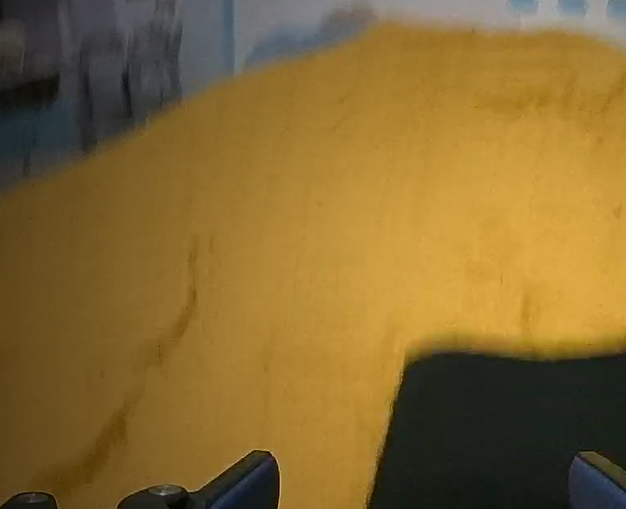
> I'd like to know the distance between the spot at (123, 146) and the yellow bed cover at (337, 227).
549 millimetres
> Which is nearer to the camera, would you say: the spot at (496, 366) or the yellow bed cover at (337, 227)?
the spot at (496, 366)
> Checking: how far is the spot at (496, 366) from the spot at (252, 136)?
895 millimetres
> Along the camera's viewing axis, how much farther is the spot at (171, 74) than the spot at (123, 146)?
966 millimetres
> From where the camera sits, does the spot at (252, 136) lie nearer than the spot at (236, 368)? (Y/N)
N
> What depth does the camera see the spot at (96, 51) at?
1892 millimetres
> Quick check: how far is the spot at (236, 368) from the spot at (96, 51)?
1726 millimetres
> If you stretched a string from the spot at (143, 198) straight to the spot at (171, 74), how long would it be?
1316 millimetres
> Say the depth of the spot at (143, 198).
920 millimetres
